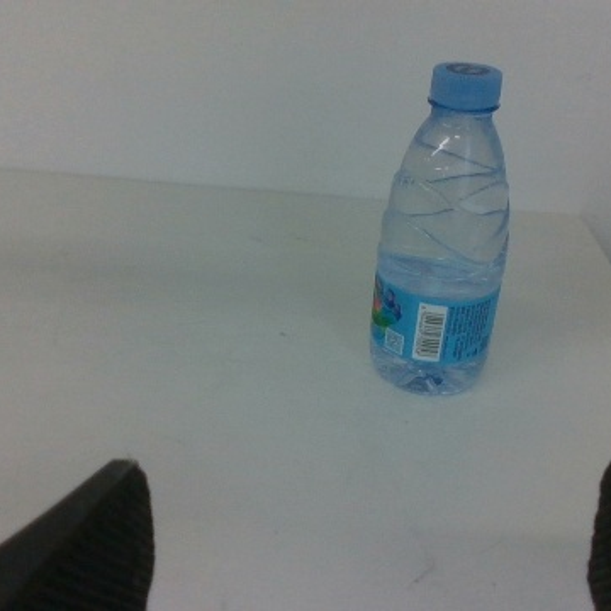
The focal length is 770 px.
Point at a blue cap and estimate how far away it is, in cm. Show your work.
Pixel: (467, 82)
Edges: (431, 87), (499, 87)
Size in the image = 499 - 431 = 68 px
Actual size ~ 3.1 cm
Depth = focal length * actual size / size in the image = 770 * 3.1 / 68 = 35.1 cm
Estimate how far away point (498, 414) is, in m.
0.41
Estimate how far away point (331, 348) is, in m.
0.45
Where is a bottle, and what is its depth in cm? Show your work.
Pixel: (445, 218)
Edges: (424, 394), (465, 64)
Size in the image = sqrt((465 - 424)**2 + (394 - 64)**2) = 333 px
Actual size ~ 16.8 cm
Depth = focal length * actual size / size in the image = 770 * 16.8 / 333 = 38.8 cm
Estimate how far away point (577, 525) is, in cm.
34.2
